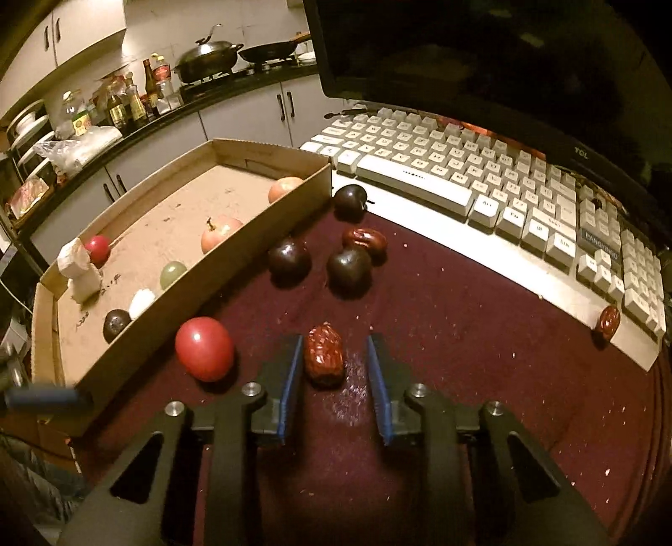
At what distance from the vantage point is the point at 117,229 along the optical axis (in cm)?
21.9

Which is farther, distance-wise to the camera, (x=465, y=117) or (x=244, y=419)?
(x=465, y=117)

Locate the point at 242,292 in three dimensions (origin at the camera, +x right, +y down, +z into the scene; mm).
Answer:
(-60, 10, 162)

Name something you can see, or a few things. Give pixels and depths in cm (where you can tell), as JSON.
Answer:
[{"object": "dark plum", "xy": [116, 324], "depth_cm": 11.5}, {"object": "wrinkled red date", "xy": [324, 357], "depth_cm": 11.4}, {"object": "maroon cloth", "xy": [441, 357], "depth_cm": 12.3}, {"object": "keyboard", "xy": [462, 177], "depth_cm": 18.5}, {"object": "small red fruit", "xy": [99, 249]}, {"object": "cardboard box", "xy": [252, 219]}]

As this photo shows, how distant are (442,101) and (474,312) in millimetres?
244

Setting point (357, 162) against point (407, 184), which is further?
point (357, 162)

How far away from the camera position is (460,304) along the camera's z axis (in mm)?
142

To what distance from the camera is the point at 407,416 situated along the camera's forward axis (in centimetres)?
6.8

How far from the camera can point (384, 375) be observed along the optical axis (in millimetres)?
86

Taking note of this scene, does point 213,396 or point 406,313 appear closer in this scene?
point 213,396

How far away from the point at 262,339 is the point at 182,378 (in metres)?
0.056

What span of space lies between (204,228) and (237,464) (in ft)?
0.659

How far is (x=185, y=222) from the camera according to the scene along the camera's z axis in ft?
0.699

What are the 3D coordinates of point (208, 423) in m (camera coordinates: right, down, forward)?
(-0.038, 0.044, 0.062)

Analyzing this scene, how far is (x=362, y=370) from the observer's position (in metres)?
0.124

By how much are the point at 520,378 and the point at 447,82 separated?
29.0cm

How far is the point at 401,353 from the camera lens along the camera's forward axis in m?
0.127

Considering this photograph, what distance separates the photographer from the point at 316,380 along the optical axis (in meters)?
0.114
